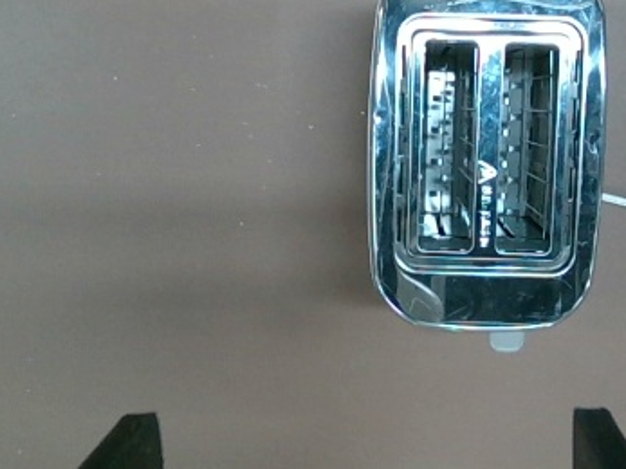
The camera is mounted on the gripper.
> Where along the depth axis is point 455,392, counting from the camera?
Roughly 66.0 cm
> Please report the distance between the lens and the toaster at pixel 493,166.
Roughly 46.9 cm
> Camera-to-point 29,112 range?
Roughly 66.2 cm
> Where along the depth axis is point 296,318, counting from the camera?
Roughly 66.6 cm
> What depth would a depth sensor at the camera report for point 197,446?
Roughly 70.3 cm
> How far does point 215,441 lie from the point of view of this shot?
Roughly 70.0 cm
